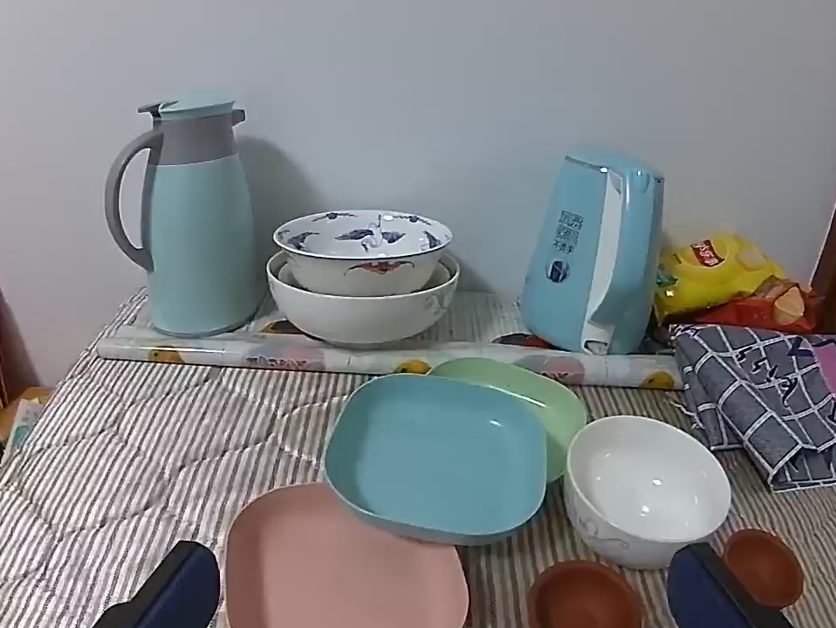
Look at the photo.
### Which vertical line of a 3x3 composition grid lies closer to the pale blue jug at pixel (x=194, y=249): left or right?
left

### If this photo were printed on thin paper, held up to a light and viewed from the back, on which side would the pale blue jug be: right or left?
right

